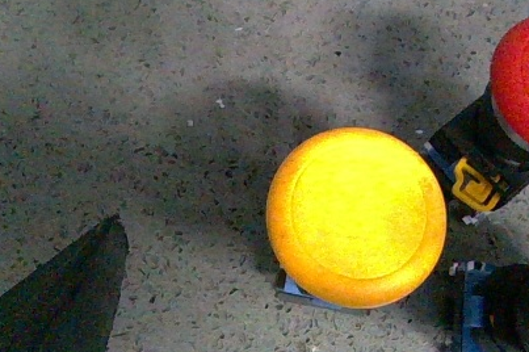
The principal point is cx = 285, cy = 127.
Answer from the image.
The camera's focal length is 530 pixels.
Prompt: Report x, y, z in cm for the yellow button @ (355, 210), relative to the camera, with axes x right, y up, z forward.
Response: (1.4, -1.7, 10.5)

